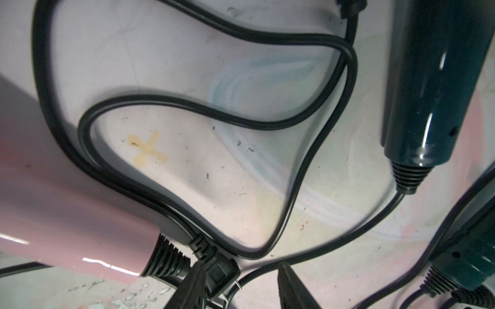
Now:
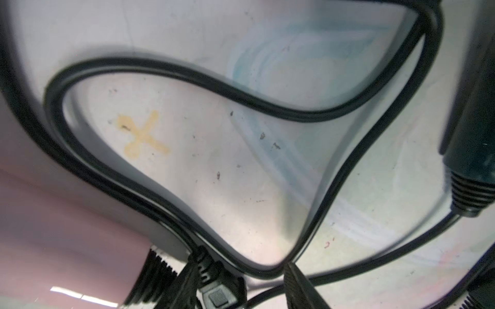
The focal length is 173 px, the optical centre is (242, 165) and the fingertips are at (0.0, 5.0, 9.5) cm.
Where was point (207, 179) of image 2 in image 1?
[199, 179]
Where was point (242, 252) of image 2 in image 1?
[233, 238]
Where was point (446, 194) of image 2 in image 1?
[393, 178]
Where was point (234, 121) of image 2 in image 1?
[216, 133]
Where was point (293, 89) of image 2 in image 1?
[258, 107]
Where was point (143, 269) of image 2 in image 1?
[155, 249]
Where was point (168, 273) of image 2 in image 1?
[175, 253]
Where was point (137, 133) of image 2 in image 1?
[143, 147]
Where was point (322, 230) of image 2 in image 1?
[295, 214]
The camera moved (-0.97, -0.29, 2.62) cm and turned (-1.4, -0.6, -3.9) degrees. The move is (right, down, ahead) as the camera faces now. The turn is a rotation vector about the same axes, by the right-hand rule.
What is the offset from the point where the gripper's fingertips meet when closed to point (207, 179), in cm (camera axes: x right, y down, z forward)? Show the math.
In image 1: (199, 179)
Lens distortion: small
Without the rotation = (199, 179) rotated by (1.4, 0.6, 3.9) degrees = (200, 172)
Disparity in x = 200 − 207 = -7 px, too small to triangulate
Depth ≈ 8.9 cm
Right of the camera = (x − centre x) × depth ÷ focal length = (207 − 242) × 8.9 ÷ 173 = -1.8 cm
Down from the camera = (y − centre y) × depth ÷ focal length = (179 − 165) × 8.9 ÷ 173 = 0.7 cm
From the fingertips = (right, down, depth) − fingertips = (-1.8, 0.7, 8.9) − (0.0, 5.0, 9.5) = (-1.8, -4.3, -0.6) cm
Between the fingers? no
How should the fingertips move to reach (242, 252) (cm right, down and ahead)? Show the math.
In image 1: (233, 238)
Lens distortion: small
Without the rotation = (233, 238) rotated by (1.4, 0.6, 3.9) degrees = (230, 232)
Disparity in y = 232 − 252 = -20 px
Pixels from centre = 232 − 165 = 67 px
Depth = (focal length × move down − pixels from centre × move ahead) ÷ disparity = (173 × (-0.29) − 67 × 2.62) ÷ (-20) = (-50.17 − 175.54) ÷ (-20) = -225.71 ÷ (-20) = 11.3 cm
Right of the camera ≈ 0.1 cm
Down from the camera ≈ 5.3 cm
From the fingertips = (right, down, depth) − fingertips = (0.1, 5.3, 11.3) − (0.0, 5.0, 9.5) = (0.1, 0.3, 1.8) cm
Between the fingers? maybe
